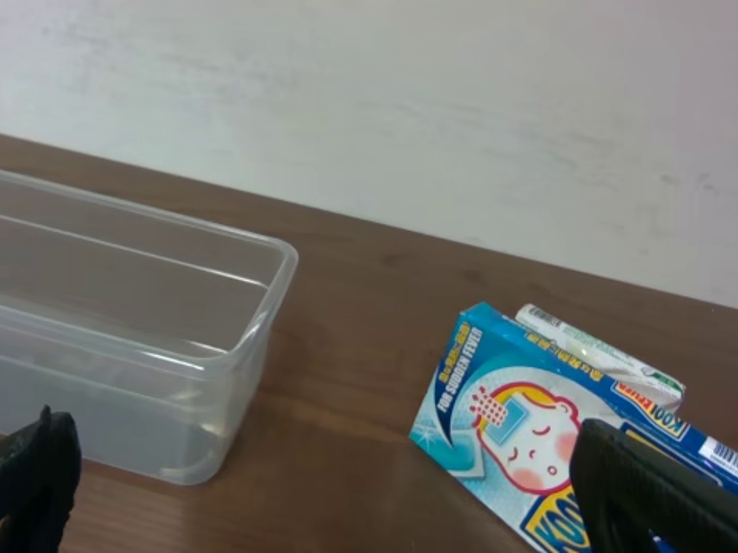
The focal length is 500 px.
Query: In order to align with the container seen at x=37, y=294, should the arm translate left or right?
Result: left
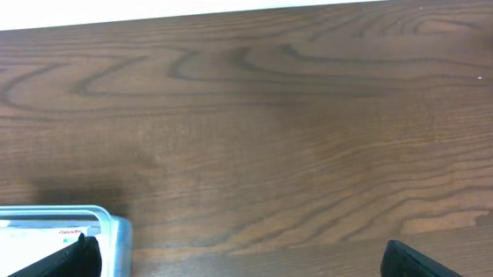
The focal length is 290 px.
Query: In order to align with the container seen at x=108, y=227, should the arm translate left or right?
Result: left
